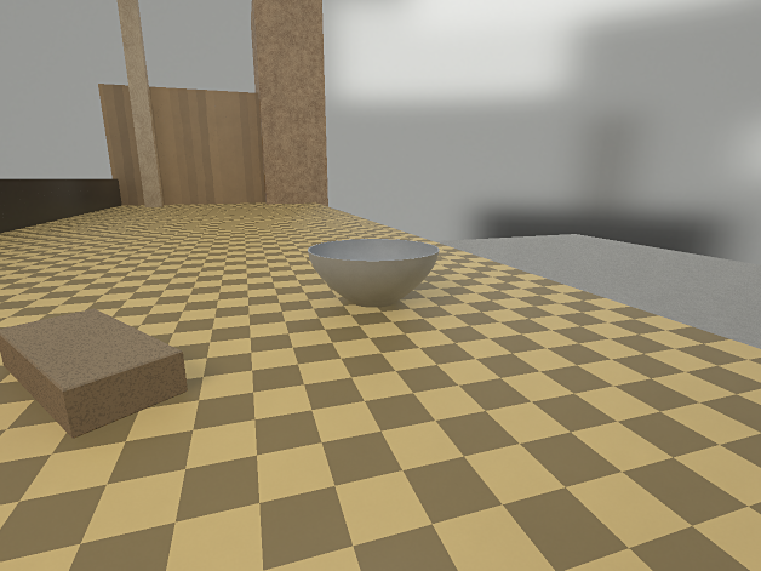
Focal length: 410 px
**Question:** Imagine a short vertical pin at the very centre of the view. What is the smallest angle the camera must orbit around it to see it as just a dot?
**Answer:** 75°.

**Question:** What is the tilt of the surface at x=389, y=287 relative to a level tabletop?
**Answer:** 51°.

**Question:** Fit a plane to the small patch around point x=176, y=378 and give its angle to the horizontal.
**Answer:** 90°.

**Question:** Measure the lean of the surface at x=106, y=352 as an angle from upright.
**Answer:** 90°.

